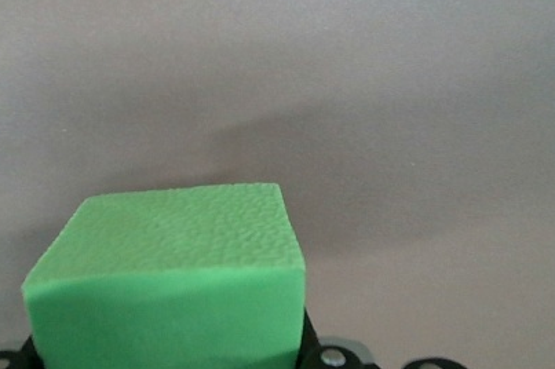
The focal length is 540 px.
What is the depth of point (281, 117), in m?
0.22
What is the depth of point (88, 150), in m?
0.23
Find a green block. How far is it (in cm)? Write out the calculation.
Location: (165, 298)
Opposite edges: (28, 311), (302, 311)
Span in pixels = 302 - 28 = 274 px
Actual span: about 5.7 cm
Distance from the camera = focal length * actual span / span in pixels = 540 * 5.7 / 274 = 11.2 cm
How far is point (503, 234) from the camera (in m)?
0.23
